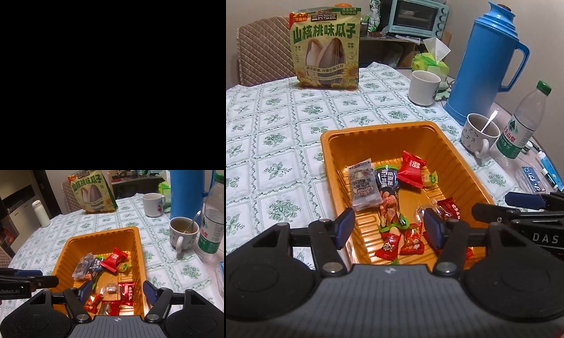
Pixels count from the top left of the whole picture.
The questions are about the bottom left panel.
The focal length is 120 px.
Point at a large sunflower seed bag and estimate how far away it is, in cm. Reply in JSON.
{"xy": [92, 193], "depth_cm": 51.2}
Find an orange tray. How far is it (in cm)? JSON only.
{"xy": [139, 245], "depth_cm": 26.2}
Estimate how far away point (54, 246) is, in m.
0.460
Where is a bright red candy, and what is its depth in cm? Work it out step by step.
Position in the image: (114, 259)
Endpoints: (106, 269), (120, 250)
Size in the image = sqrt((120 - 106)^2 + (269 - 250)^2) = 24 px
Real size ≈ 6.4 cm
Depth = focal length * real size / size in the image = 120 * 6.4 / 24 = 32.0 cm
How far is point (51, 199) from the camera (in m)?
2.618
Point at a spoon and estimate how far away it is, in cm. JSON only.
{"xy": [196, 216], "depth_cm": 27.9}
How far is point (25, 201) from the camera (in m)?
1.986
